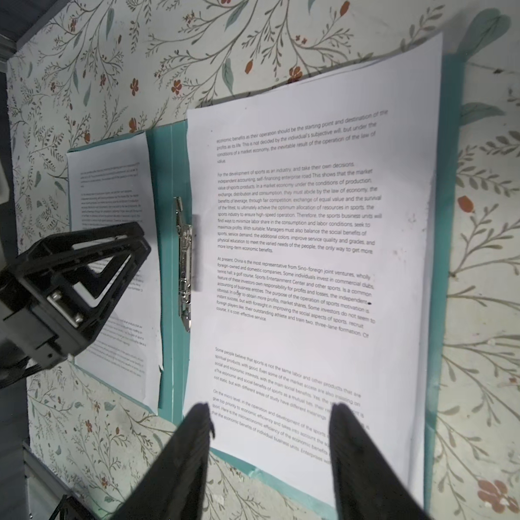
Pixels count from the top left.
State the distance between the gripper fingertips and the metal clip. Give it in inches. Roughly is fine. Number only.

9

